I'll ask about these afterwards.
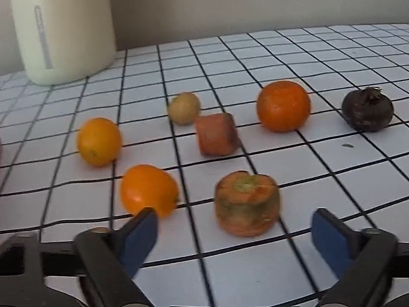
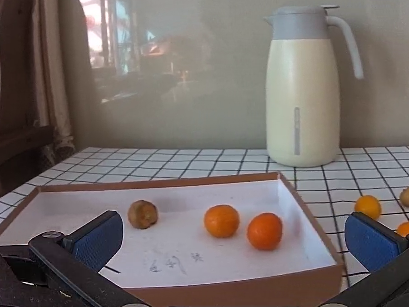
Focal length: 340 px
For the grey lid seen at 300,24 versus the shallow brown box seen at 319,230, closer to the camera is the shallow brown box.
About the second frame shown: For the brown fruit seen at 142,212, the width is 38 millimeters.
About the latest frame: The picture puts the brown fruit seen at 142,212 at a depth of 391 millimeters.
